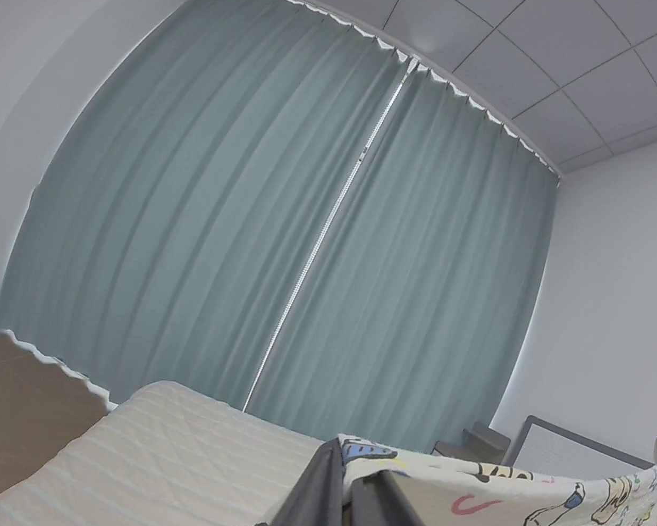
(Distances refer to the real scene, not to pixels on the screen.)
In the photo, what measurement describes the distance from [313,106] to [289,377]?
1.54 metres

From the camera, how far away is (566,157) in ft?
5.90

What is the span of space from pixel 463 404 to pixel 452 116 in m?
2.02

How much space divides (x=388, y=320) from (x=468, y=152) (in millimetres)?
1323

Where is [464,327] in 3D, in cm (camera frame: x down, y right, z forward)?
(39.8, 86.3, 158.8)

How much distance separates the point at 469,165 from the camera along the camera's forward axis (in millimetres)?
1749

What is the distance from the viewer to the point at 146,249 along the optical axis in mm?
1297

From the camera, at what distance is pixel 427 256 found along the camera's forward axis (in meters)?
1.58

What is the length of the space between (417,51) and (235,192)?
5.531ft

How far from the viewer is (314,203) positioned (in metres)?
1.48

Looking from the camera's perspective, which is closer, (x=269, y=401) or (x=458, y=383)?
(x=269, y=401)

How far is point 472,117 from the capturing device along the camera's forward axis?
6.012 feet

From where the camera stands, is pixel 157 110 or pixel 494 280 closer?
pixel 157 110

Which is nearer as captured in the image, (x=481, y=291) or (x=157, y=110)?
(x=157, y=110)

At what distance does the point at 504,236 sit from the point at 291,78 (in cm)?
175.5

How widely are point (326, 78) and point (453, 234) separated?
1.27 metres

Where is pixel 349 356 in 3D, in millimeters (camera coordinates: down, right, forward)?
(500, 111, 1413)

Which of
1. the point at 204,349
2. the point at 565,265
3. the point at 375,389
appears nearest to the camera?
the point at 204,349

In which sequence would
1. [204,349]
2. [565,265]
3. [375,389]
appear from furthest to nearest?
1. [565,265]
2. [375,389]
3. [204,349]

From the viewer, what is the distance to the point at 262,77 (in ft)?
5.01

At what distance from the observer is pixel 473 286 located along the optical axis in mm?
1634

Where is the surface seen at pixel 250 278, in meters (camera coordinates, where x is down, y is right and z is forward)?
(0.076, -0.395, 1.363)

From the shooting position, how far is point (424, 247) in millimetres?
1589
